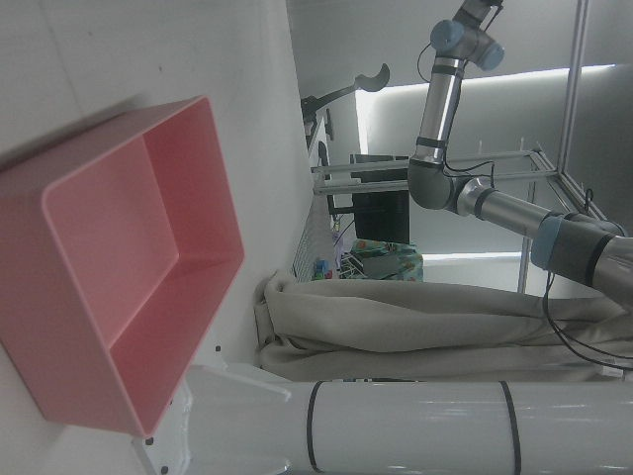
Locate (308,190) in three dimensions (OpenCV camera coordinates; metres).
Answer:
(-0.040, -0.168, 1.704)

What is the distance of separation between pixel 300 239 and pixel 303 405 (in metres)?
0.92

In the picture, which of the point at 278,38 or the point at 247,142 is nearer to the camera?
the point at 247,142

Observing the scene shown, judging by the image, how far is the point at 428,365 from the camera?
0.98 m

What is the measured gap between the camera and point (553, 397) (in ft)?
1.95

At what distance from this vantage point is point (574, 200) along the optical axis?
146.9cm

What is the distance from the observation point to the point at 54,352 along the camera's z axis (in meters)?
0.36

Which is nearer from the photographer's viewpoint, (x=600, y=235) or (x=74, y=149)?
(x=74, y=149)

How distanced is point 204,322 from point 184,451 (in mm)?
227

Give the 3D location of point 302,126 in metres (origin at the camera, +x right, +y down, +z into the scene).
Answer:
(-0.061, -0.399, 1.665)

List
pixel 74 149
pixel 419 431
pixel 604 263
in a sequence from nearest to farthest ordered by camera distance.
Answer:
pixel 74 149 → pixel 419 431 → pixel 604 263

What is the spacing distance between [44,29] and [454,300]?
904 mm

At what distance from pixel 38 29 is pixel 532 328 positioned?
998 millimetres

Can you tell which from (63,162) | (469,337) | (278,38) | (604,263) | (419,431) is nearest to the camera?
(63,162)

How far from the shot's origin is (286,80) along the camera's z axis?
56.99 inches

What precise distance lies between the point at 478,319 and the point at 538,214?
1.073 feet

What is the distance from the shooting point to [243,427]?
0.63m

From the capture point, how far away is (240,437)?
24.62 inches

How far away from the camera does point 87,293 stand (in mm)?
478

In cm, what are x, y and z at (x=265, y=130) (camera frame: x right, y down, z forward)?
(-13.9, -27.4, 118.7)

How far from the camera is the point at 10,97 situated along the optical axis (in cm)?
39.5

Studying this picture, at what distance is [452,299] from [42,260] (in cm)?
89.0

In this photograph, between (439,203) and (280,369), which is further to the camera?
(439,203)
